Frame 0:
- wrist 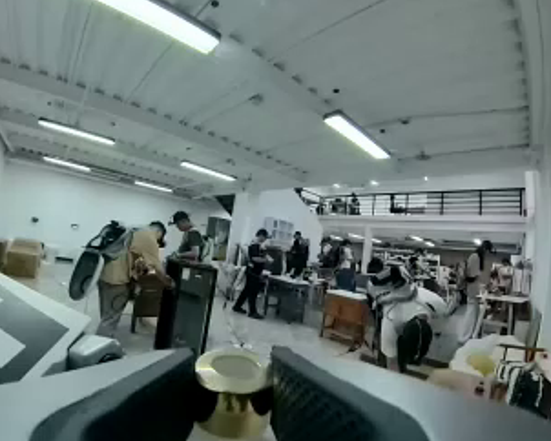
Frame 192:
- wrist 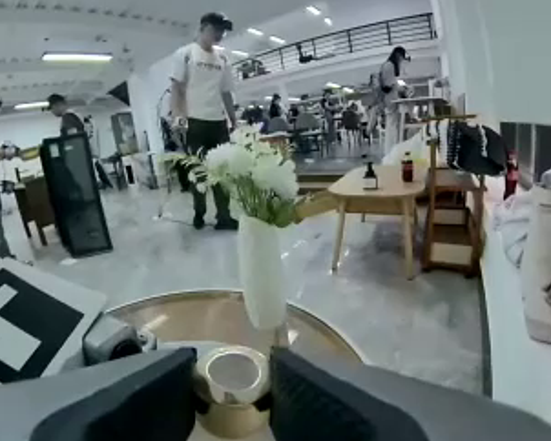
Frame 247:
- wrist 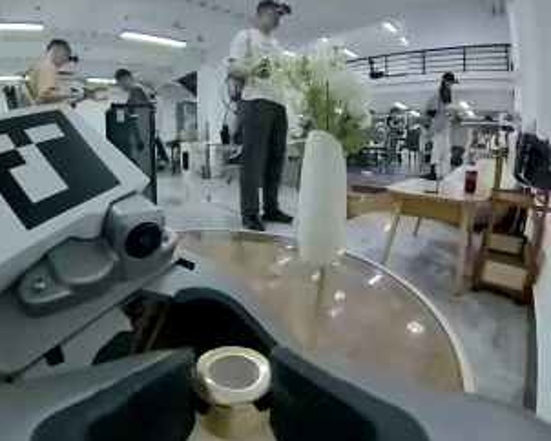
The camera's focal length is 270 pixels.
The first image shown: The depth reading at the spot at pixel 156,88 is ten feet.
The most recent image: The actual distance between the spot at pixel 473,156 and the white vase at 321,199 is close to twelve feet.
